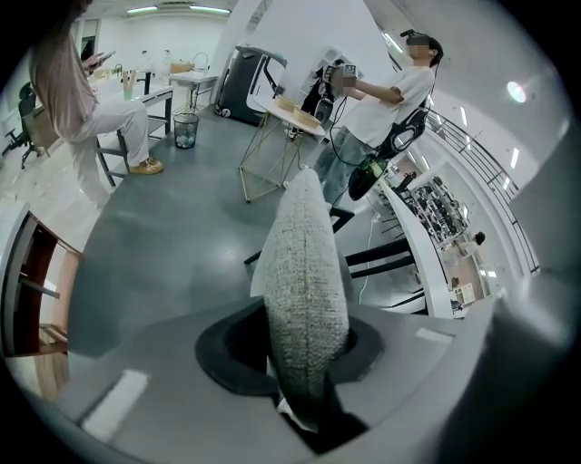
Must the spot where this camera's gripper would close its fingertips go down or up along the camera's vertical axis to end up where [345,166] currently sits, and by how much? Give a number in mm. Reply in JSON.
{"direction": "up", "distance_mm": 462}

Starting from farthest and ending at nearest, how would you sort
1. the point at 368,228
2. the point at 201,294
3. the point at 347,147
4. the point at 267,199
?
1. the point at 368,228
2. the point at 267,199
3. the point at 347,147
4. the point at 201,294

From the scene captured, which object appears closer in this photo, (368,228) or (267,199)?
(267,199)

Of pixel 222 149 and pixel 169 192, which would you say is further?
pixel 222 149

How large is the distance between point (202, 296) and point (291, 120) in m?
1.035

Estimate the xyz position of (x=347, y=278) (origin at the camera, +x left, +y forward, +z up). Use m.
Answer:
(-0.255, 0.540, -0.214)

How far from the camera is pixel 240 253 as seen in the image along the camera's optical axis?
827 mm

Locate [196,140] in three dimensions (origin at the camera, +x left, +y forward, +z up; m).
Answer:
(0.935, 1.111, 0.919)

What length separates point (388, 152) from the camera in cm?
68.9

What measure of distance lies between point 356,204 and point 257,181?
63.26 inches

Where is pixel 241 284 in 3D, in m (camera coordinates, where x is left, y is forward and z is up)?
(0.266, 0.747, -0.324)

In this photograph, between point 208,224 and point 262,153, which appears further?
point 262,153

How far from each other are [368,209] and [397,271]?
112.5 cm

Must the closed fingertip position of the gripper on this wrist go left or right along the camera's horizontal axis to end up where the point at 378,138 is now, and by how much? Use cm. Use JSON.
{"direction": "right", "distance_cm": 51.4}

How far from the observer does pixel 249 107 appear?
60.01 inches

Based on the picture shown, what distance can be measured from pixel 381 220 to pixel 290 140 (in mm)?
2188

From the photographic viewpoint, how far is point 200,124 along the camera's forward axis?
1260 millimetres

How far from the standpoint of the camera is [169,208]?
718 mm

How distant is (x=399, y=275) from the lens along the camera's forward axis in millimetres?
1677

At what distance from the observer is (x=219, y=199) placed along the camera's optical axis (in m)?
0.931

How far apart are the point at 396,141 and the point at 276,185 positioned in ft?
3.389

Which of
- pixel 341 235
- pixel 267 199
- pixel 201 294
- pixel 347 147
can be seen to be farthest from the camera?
pixel 341 235

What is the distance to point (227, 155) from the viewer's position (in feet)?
3.933

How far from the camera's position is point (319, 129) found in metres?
0.724

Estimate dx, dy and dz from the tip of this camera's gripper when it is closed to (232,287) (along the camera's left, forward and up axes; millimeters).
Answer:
(318, 605, -282)

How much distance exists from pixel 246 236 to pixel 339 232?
1.001 metres

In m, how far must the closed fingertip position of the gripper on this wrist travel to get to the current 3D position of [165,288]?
0.810
